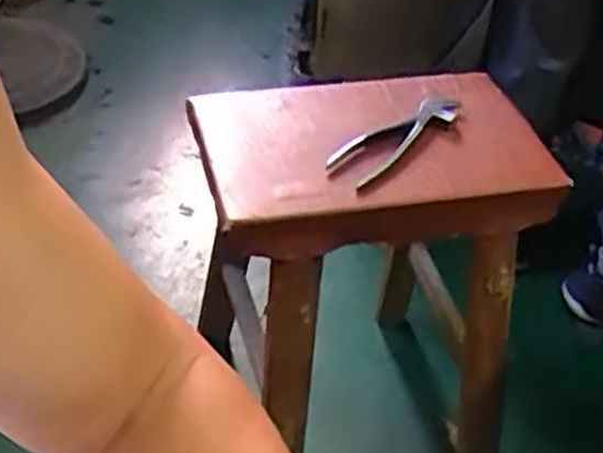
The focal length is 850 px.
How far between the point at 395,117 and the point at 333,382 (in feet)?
1.655

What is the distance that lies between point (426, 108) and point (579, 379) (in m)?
0.615

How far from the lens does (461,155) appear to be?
0.884 m

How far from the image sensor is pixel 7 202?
0.964ft

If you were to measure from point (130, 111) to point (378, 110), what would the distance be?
3.426ft

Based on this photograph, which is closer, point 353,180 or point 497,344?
point 353,180

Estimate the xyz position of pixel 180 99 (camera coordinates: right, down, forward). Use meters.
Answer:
(-0.260, -0.273, 1.878)

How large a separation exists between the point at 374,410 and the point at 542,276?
0.383 m

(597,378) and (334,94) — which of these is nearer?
(334,94)

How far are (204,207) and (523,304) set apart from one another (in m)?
0.620

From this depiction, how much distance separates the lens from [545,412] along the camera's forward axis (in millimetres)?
1317

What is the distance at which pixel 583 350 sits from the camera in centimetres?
137.1

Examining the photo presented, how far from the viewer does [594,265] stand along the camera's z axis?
1297 millimetres

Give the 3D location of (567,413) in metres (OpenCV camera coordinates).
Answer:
(0.416, 0.292, 1.295)

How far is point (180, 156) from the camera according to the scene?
1707mm

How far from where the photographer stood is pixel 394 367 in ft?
4.302

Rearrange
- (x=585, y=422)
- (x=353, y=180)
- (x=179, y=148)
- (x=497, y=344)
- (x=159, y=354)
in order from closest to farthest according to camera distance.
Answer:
(x=159, y=354)
(x=353, y=180)
(x=497, y=344)
(x=585, y=422)
(x=179, y=148)

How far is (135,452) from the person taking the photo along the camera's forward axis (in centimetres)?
37.7

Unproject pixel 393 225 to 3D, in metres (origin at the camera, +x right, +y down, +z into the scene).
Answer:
(0.091, -0.001, 0.839)

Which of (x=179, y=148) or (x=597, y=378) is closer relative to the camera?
(x=597, y=378)

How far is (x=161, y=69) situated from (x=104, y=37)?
6.63 inches

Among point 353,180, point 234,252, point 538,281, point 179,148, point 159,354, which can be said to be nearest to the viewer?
point 159,354

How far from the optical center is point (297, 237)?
832 mm
